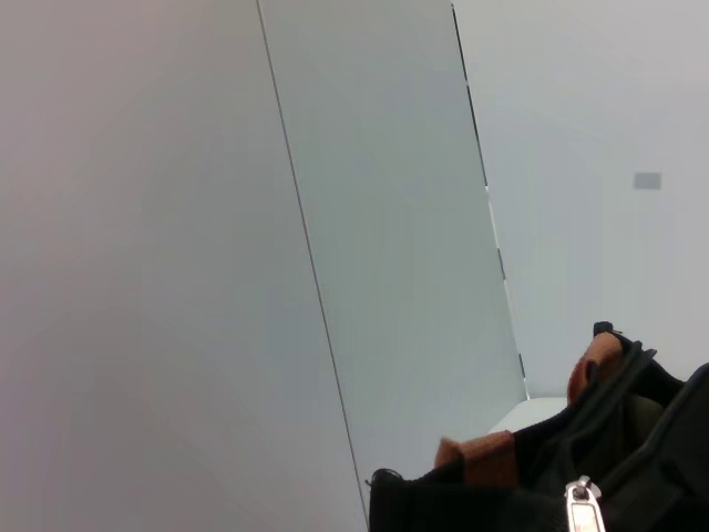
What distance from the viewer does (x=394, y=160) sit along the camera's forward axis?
2.515 feet

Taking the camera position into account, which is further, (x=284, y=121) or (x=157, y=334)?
(x=284, y=121)

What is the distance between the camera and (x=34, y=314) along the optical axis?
1.366ft

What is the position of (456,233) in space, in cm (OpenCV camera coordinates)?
(14.1, -4.6, 86.7)

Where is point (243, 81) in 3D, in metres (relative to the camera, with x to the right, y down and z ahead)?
(-0.089, -0.161, 0.582)

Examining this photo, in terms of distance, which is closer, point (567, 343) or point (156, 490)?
point (156, 490)

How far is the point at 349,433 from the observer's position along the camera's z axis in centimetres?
65.0

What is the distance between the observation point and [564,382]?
0.934 meters

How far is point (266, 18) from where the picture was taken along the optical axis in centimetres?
61.8

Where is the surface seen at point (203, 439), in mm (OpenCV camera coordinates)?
(-108, 128, 508)

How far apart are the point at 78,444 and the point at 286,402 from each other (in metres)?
0.193

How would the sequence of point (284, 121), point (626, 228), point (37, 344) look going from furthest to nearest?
point (626, 228), point (284, 121), point (37, 344)

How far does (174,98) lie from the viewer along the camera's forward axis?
0.521 metres

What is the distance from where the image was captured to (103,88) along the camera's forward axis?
0.472 meters

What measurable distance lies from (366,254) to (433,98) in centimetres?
26.3

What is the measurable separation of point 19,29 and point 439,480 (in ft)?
1.243

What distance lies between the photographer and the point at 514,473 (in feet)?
0.829

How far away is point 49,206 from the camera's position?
0.431m

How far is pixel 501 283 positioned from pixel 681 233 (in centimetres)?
23.5

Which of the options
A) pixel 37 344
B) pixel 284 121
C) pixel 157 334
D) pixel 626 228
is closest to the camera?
pixel 37 344

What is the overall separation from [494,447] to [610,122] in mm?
697

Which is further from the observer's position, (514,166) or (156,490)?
(514,166)

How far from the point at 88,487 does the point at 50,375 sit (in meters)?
0.076
